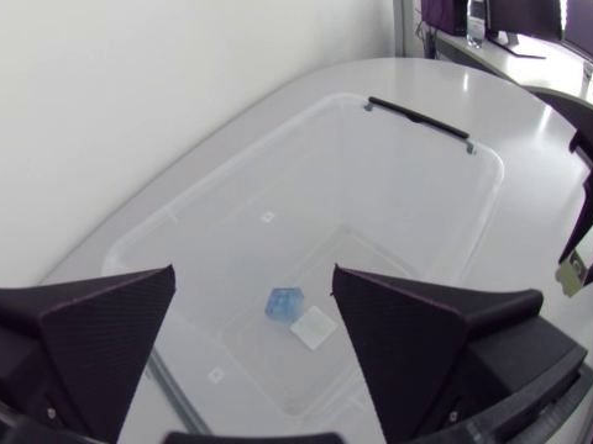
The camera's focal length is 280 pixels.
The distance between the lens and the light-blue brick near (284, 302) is 29.4 cm.
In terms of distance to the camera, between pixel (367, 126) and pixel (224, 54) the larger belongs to pixel (224, 54).
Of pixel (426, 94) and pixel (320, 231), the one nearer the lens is pixel (320, 231).
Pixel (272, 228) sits 32.0 cm from the camera.
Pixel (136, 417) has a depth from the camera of 23.3 cm.
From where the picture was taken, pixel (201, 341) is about 29.8 cm away.
